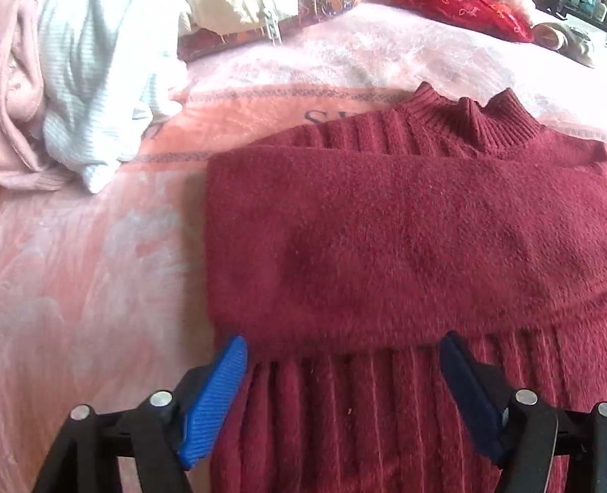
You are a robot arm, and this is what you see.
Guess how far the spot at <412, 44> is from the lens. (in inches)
15.0 in
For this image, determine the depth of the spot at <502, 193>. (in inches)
7.8 in
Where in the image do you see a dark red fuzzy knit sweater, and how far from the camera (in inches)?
<419, 238>, 7.5 in
